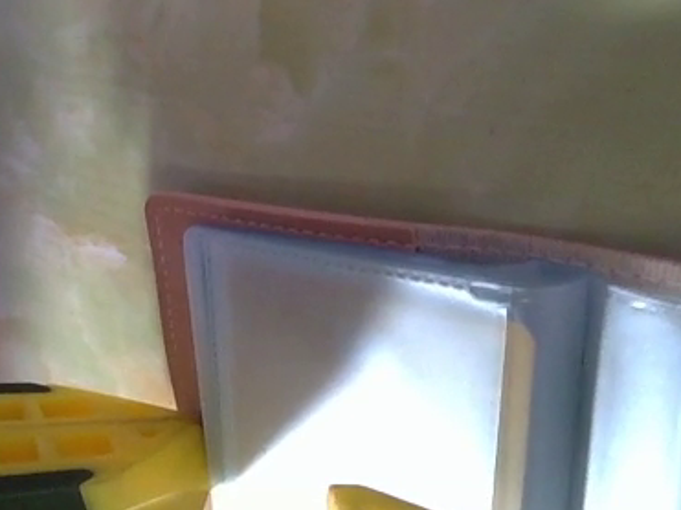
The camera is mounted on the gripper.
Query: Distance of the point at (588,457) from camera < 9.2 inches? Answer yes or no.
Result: yes
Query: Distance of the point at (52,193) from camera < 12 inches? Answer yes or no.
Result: yes
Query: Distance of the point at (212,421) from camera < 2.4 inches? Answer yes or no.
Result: no
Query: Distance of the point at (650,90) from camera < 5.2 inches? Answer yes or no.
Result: yes
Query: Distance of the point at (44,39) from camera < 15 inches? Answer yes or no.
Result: yes
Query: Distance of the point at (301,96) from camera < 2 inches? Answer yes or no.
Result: no
